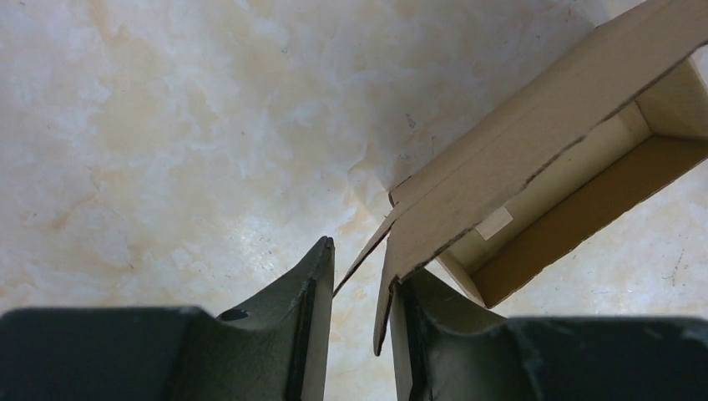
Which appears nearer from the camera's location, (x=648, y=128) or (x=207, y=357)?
(x=207, y=357)

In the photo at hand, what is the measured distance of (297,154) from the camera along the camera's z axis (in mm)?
258

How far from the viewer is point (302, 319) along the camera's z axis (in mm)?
78

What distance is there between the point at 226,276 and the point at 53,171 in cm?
14.4

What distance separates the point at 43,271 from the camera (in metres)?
0.275

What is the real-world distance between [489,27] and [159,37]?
0.220 m

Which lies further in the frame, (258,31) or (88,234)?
(88,234)

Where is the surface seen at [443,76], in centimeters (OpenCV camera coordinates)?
(5.8, -8.5, 24.7)

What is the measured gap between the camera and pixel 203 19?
0.773 ft

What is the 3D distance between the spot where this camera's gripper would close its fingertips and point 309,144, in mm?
127

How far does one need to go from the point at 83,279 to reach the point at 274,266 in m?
0.150

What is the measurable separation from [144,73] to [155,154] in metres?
0.055

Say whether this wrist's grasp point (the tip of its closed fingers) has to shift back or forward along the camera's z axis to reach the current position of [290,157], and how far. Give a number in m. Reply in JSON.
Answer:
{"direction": "forward", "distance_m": 0.109}

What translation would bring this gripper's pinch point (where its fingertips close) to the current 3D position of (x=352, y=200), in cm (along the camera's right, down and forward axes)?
(-0.5, -2.0, 11.7)

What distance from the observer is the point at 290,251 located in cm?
27.5

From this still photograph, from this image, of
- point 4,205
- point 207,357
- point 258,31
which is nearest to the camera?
point 207,357

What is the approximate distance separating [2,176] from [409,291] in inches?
12.56

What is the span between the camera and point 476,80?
248 millimetres

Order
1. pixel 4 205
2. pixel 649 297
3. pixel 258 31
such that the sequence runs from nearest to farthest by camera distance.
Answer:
pixel 258 31 < pixel 4 205 < pixel 649 297

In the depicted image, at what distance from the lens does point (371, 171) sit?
0.262m

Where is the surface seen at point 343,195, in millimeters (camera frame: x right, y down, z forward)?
(-12, -3, 266)

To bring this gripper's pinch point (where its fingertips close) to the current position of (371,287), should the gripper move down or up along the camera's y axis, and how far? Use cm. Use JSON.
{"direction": "down", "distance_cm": 4.9}

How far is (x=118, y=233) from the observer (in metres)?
0.269

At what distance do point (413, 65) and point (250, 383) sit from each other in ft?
0.759

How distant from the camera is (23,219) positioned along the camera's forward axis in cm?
26.5

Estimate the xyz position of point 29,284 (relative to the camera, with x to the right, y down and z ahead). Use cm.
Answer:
(-25.7, 6.5, 27.8)
